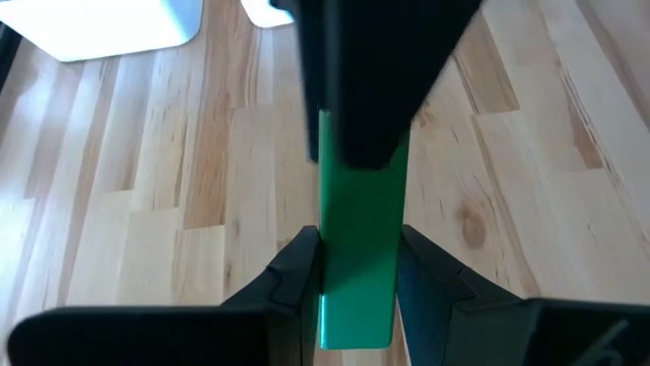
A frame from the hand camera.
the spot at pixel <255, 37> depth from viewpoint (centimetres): 35.7
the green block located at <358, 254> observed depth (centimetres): 9.4
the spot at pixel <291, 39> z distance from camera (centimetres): 34.8
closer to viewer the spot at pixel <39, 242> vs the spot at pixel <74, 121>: spot at pixel <39, 242>
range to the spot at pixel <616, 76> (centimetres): 28.3
